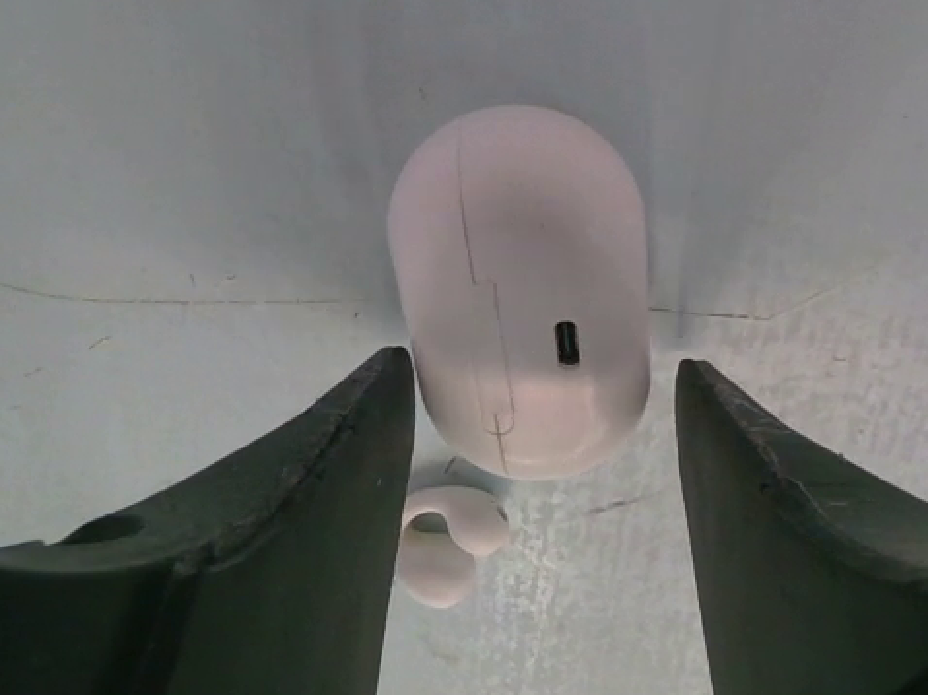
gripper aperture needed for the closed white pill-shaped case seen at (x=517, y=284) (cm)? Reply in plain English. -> 4.1 cm wide.
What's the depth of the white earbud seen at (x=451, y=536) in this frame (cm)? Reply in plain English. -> Roughly 17.3 cm.
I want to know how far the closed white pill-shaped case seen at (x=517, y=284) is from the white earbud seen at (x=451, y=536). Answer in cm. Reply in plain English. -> It's about 6.9 cm.
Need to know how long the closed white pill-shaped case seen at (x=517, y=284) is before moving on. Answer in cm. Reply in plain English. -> I'd guess 6.5 cm.
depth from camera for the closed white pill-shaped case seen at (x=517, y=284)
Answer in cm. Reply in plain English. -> I'd say 13.1 cm.
